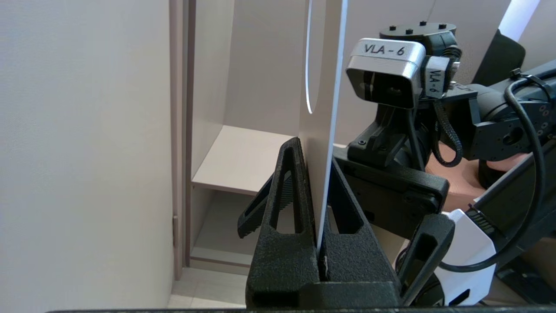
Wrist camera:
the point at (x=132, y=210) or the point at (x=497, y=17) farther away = The point at (x=497, y=17)
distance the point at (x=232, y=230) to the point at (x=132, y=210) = 66.1cm
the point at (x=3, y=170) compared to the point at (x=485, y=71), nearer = The point at (x=3, y=170)
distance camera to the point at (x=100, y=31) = 38.3cm
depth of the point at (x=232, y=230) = 119.1cm
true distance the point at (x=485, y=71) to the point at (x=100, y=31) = 149.5cm
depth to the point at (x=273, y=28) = 116.1cm
